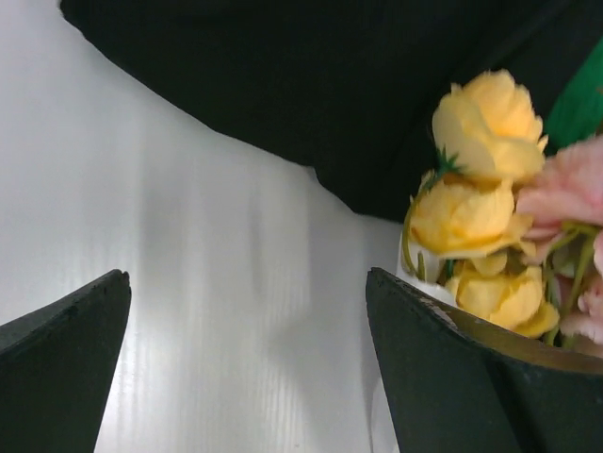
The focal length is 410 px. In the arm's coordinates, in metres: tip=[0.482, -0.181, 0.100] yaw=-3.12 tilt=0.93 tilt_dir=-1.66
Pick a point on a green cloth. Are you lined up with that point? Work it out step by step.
Green cloth: at (581, 106)
Spot straight below the gripper: (226, 267)
Gap right in the image ≈ 0.175 m
Gap up in the image ≈ 0.080 m
Image right, in the arm's axes = (cos(yaw), sin(yaw)) = (cos(-3.12), sin(-3.12)) = (-1.000, -0.022)
Image up, in the arm's axes = (-sin(yaw), cos(yaw)) = (0.022, -1.000)
Move = gap right * image right + gap up * image up = 0.175 * (-1.000, -0.022) + 0.080 * (0.022, -1.000) = (-0.173, -0.084) m
Goal = tip + move = (0.482, -0.181) + (-0.173, -0.084) = (0.309, -0.265) m
Distance to move = sqrt((-0.173)^2 + (-0.084)^2) = 0.192 m
Lined up (within 0.02 m)? 0.192 >= 0.02, so no
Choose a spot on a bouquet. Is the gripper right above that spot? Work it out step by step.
Bouquet: at (523, 236)
Spot straight below the gripper: (226, 267)
Gap right in the image ≈ 0.129 m
Gap up in the image ≈ 0.015 m
Image right, in the arm's axes = (cos(yaw), sin(yaw)) = (cos(-3.12), sin(-3.12)) = (-1.000, -0.022)
Image up, in the arm's axes = (-sin(yaw), cos(yaw)) = (0.022, -1.000)
Move = gap right * image right + gap up * image up = 0.129 * (-1.000, -0.022) + 0.015 * (0.022, -1.000) = (-0.129, -0.018) m
Goal = tip + move = (0.482, -0.181) + (-0.129, -0.018) = (0.353, -0.199) m
Distance to move = sqrt((-0.129)^2 + (-0.018)^2) = 0.130 m
Lined up (within 0.02 m)? 0.130 >= 0.02, so no
